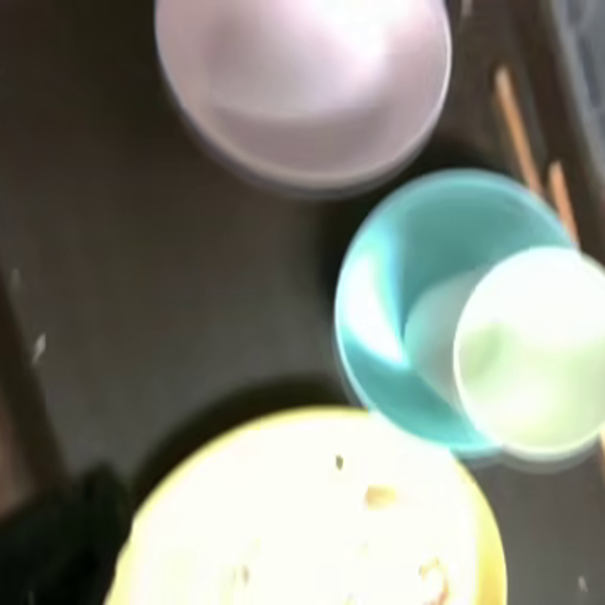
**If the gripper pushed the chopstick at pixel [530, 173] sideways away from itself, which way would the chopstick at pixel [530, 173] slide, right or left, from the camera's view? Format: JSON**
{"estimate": "right"}

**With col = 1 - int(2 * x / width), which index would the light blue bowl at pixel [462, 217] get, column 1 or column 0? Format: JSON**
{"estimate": "column 0"}

